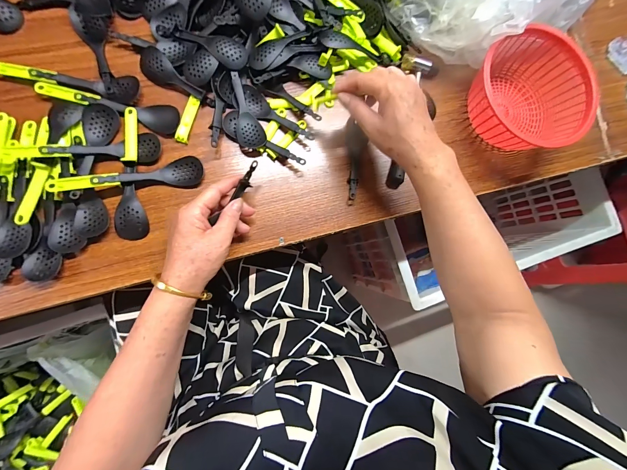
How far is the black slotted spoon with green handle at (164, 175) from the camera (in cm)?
36.6
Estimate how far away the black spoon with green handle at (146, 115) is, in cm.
37.3
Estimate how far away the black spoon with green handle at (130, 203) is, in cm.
37.0
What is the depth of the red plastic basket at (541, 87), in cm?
43.7
